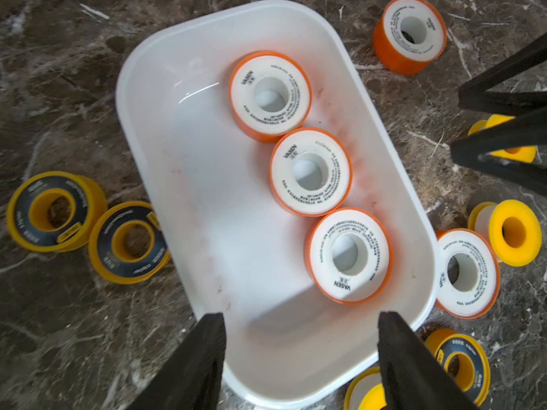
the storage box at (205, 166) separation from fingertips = 17 centimetres
